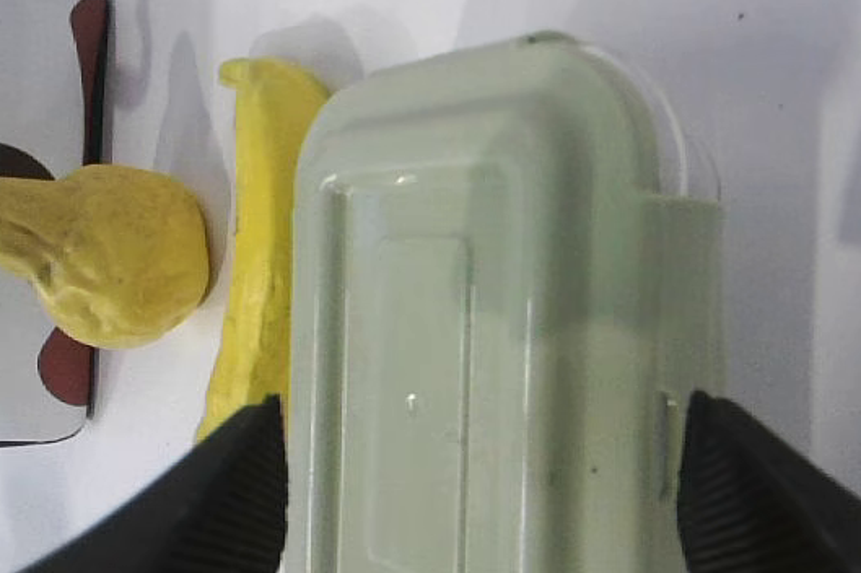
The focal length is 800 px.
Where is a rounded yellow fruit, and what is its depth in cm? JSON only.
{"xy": [109, 246], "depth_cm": 30.1}
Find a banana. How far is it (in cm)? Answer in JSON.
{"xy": [279, 93], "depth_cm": 25.7}
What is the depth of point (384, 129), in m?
0.168
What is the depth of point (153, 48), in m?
0.378
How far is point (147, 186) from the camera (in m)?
0.319
